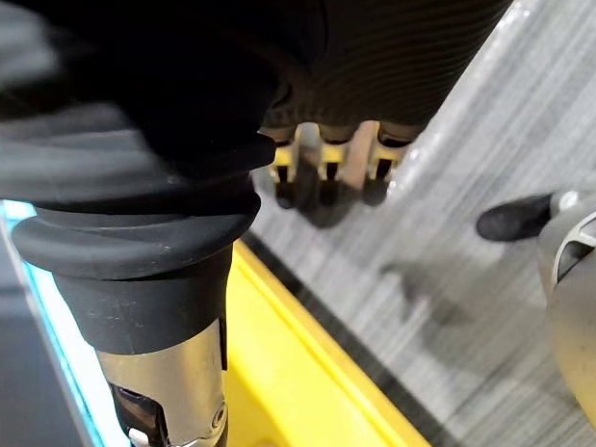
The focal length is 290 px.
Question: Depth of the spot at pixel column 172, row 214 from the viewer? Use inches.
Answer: 2.2 inches

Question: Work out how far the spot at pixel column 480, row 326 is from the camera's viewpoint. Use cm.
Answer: 49.5 centimetres

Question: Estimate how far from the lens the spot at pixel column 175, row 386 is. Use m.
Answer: 0.075 metres

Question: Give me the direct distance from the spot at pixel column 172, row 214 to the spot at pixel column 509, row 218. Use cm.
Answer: 56.9 centimetres

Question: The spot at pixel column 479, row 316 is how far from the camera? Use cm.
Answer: 49.7 centimetres

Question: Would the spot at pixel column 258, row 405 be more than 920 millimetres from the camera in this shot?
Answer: No

